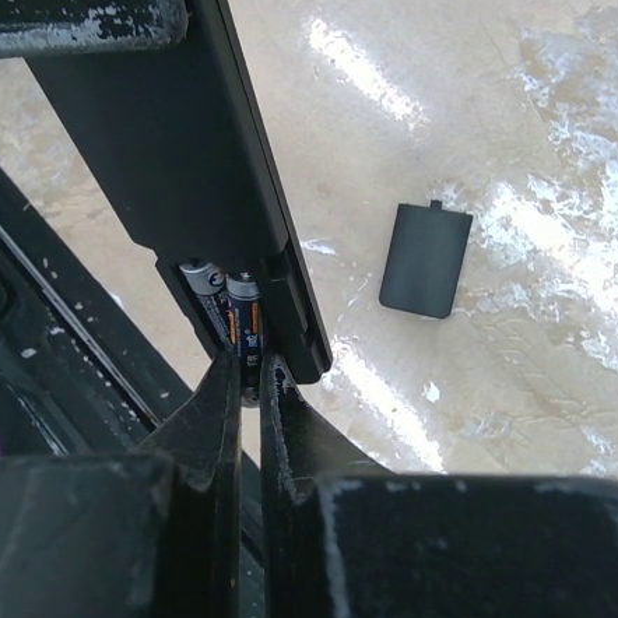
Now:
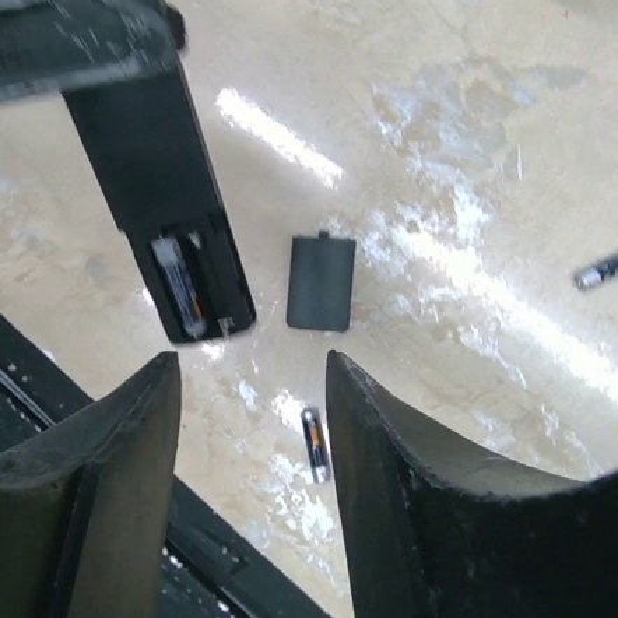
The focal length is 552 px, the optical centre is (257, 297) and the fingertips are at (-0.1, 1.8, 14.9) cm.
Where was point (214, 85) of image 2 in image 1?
[326, 14]
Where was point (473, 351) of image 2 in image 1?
[596, 361]
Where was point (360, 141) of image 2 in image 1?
[495, 97]
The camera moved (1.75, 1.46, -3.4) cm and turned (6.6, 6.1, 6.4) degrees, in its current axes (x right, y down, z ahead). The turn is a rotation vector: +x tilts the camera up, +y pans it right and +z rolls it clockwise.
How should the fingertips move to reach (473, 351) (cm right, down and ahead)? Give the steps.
Match in image 1: (596, 361)
Lens distortion: small
Corrected for the turn = (596, 361) rotated by (-6.6, -6.1, -6.4) degrees = (532, 387)
Parallax in x = 532 - 473 = 59 px
Pixels from centre = 532 - 257 = 275 px
Depth = (focal length * move right - pixels from centre * move ahead) / parallax = (552 * 1.75 - 275 * (-3.4)) / 59 = (966 - (-935)) / 59 = 1901 / 59 = 32.2 cm
Right of the camera = (x - centre x) * depth / focal length = (473 - 257) * 32.2 / 552 = 12.6 cm
Down from the camera = (y - centre y) * depth / focal length = (351 - 297) * 32.2 / 552 = 3.2 cm
Offset = (right, down, depth) - fingertips = (12.6, 3.2, 32.2) - (-0.1, 1.8, 14.9) = (12.7, 1.4, 17.3) cm
Between the fingers? no
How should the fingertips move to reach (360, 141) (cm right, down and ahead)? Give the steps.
Match in image 1: (495, 97)
Lens distortion: small
Corrected for the turn = (495, 97) rotated by (-6.6, -6.1, -6.4) degrees = (403, 152)
Parallax in x = 403 - 360 = 43 px
Pixels from centre = 403 - 257 = 146 px
Depth = (focal length * move right - pixels from centre * move ahead) / parallax = (552 * 1.75 - 146 * (-3.4)) / 43 = (966 - (-496.4)) / 43 = 1462.4 / 43 = 34.0 cm
Right of the camera = (x - centre x) * depth / focal length = (360 - 257) * 34.0 / 552 = 6.3 cm
Down from the camera = (y - centre y) * depth / focal length = (141 - 297) * 34.0 / 552 = -9.6 cm
Offset = (right, down, depth) - fingertips = (6.3, -9.6, 34.0) - (-0.1, 1.8, 14.9) = (6.4, -11.4, 19.1) cm
Between the fingers? no
